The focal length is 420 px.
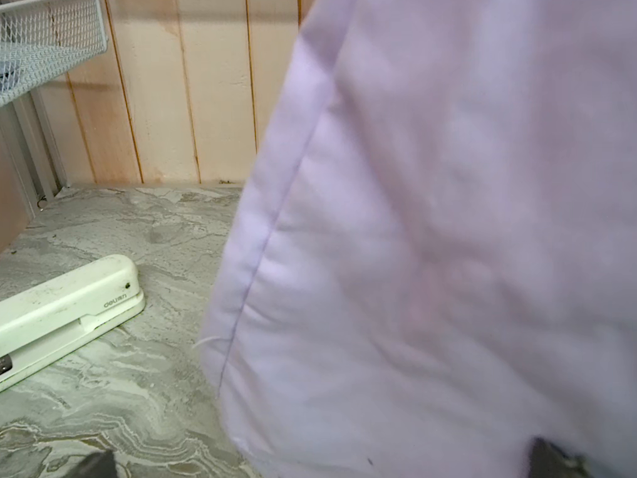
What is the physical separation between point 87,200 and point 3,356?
208 mm

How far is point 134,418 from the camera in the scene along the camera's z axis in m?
0.240

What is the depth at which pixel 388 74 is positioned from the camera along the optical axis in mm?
76

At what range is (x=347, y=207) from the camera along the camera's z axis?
0.094 meters

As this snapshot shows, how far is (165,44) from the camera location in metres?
0.401

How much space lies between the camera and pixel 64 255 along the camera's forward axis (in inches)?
14.08

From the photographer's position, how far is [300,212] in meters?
0.099

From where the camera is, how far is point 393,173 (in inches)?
3.34

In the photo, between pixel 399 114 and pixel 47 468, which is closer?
pixel 399 114

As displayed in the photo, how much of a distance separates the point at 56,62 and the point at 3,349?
8.06 inches

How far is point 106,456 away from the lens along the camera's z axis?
9.2cm

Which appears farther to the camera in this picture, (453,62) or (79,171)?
(79,171)

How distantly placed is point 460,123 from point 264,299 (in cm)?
6.4

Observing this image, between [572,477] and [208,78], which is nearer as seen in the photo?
[572,477]

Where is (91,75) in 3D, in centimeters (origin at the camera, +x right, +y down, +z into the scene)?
(-22.4, -15.2, 41.2)

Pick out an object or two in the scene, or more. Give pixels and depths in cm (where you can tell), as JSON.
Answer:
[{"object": "white stapler", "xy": [49, 316], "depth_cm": 26.0}, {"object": "lilac hem", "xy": [510, 232]}]

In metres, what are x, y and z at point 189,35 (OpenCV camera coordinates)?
(-0.124, -0.183, 0.398)

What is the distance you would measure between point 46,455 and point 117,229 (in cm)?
20.4
